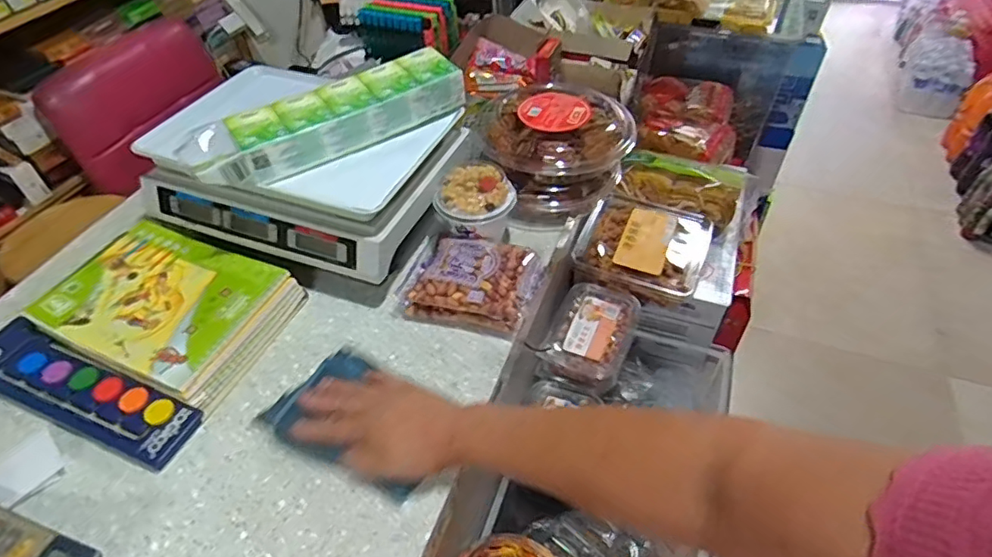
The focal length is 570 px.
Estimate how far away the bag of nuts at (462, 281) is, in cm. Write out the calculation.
Edge pixels: (416, 275), (533, 296)
Real size ≈ 13.2 cm
Size in pixels = √((533 − 416)² + (296 − 275)²) = 119 px
Distance = focal length × real size ÷ size in pixels = 570 × 13.2 ÷ 119 = 63.2 cm
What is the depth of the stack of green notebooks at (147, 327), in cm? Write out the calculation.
Edge pixels: (22, 314), (306, 295)
Real size ≈ 31.5 cm
Size in pixels = √((306 − 22)² + (314 − 295)²) = 285 px
Distance = focal length × real size ÷ size in pixels = 570 × 31.5 ÷ 285 = 63.0 cm
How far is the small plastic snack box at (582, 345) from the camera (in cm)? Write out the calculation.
Edge pixels: (614, 290), (570, 380)
Real size ≈ 15.7 cm
Size in pixels = √((614 − 570)² + (380 − 290)²) = 100 px
Distance = focal length × real size ÷ size in pixels = 570 × 15.7 ÷ 100 = 89.5 cm
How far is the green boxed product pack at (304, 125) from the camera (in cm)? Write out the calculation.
Edge pixels: (186, 171), (462, 76)
Real size ≈ 33.4 cm
Size in pixels = √((462 − 186)² + (171 − 76)²) = 292 px
Distance = focal length × real size ÷ size in pixels = 570 × 33.4 ÷ 292 = 65.2 cm
